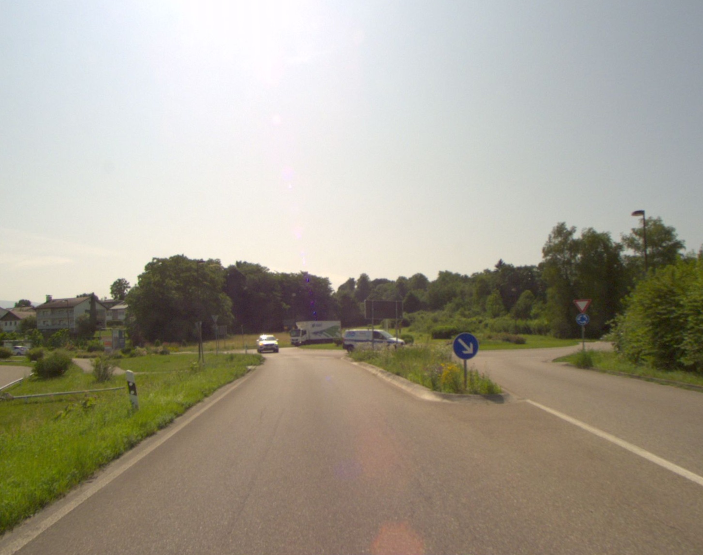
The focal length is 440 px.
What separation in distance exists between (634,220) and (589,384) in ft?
54.9

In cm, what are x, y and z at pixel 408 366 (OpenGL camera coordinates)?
(202, -333, -1614)

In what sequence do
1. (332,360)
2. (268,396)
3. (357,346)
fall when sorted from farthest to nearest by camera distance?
(357,346), (332,360), (268,396)

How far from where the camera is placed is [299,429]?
729 centimetres

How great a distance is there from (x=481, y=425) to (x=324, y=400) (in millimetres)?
4621

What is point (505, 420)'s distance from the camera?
8.15 metres

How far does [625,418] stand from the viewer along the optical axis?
8769 millimetres

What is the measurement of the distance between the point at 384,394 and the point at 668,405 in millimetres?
6524

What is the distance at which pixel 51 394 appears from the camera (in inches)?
711

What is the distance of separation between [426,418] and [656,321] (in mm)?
9262

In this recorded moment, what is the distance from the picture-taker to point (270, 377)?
16.9 m

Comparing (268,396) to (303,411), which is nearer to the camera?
(303,411)

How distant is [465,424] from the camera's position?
770cm

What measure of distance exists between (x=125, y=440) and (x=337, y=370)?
14856mm

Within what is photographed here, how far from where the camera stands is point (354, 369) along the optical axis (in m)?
20.6

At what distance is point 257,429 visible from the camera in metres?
7.39

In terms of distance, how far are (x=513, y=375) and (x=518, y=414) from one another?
9.39 meters

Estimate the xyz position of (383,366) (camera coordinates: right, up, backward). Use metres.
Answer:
(1.17, -3.56, -17.10)

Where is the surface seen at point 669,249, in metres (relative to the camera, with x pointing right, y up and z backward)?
(47.31, 3.56, -71.35)

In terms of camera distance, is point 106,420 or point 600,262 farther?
point 600,262

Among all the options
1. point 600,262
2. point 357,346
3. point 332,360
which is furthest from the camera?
point 600,262

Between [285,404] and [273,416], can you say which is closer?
[273,416]

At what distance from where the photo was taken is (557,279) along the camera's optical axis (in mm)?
73808
